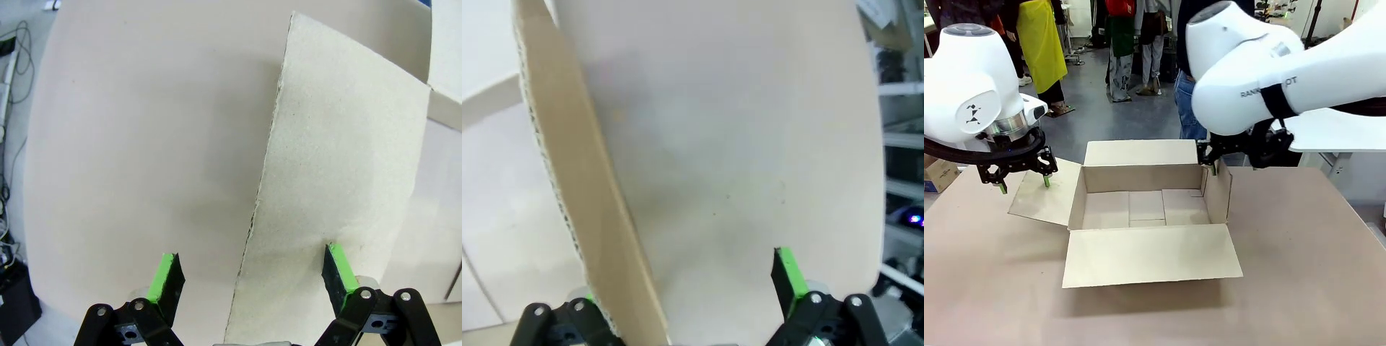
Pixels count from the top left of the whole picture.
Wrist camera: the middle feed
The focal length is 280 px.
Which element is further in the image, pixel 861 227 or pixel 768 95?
pixel 861 227

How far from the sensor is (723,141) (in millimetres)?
319

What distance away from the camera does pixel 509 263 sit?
10.75 inches

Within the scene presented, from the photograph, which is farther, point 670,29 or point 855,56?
point 855,56

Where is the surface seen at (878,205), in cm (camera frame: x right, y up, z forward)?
(32.5, -5.5, 41.2)

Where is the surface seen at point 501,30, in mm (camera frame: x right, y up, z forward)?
(-215, 162, 231)

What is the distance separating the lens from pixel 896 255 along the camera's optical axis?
1.673 meters

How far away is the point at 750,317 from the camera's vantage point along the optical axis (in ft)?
1.224

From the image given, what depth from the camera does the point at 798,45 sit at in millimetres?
327

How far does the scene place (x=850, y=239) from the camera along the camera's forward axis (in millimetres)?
403

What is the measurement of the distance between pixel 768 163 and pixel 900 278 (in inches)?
67.80

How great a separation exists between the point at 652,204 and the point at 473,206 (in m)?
0.218

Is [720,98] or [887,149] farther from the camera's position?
[887,149]

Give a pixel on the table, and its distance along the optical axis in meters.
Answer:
(733,140), 0.323 meters

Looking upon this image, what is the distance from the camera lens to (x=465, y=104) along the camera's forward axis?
0.766ft

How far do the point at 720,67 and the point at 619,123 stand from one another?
0.131 metres

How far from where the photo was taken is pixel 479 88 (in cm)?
23.6

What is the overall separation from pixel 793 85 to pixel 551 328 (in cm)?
35.5
